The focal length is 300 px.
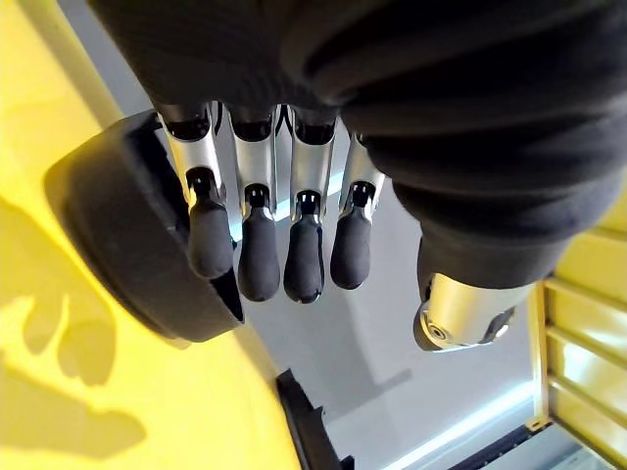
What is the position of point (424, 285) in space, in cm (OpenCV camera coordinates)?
(4.5, 1.7, 13.0)

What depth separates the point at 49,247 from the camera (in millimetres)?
134

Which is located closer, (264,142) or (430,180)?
(430,180)

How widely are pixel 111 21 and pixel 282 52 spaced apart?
3.6 centimetres

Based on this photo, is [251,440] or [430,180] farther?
[251,440]

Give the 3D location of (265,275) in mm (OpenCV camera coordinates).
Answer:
(-25, 14, 133)

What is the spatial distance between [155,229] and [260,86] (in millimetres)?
112

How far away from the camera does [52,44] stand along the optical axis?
0.259 m

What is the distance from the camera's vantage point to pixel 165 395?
0.170 metres

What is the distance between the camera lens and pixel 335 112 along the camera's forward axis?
115 mm

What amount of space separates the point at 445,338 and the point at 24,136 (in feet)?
0.764

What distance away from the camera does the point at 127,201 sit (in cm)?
15.1

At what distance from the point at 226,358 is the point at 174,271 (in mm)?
166

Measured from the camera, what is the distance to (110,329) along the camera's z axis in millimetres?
151

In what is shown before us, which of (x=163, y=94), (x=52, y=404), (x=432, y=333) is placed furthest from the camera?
(x=432, y=333)

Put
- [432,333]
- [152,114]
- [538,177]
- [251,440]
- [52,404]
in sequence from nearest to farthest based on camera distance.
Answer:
[538,177] → [52,404] → [432,333] → [152,114] → [251,440]

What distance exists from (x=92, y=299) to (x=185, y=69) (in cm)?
13.2

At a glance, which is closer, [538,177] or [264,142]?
[538,177]

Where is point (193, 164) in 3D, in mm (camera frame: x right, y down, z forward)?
(-51, -32, 118)

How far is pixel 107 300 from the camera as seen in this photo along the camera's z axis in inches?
6.29

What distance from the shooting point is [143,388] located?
156mm

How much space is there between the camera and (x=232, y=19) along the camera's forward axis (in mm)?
56

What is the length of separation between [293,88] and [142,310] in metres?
0.158
